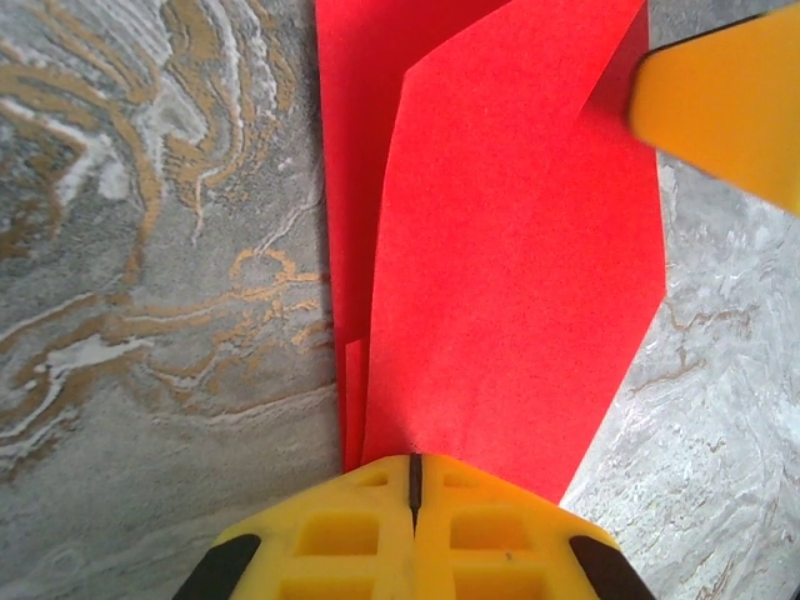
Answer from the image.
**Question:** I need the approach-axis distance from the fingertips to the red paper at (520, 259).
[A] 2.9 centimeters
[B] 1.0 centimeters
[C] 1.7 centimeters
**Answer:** A

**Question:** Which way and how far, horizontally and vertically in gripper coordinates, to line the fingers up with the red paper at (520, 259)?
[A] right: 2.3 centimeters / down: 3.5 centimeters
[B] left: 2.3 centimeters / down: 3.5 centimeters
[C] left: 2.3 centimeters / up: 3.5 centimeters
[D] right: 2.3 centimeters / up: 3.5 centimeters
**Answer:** D

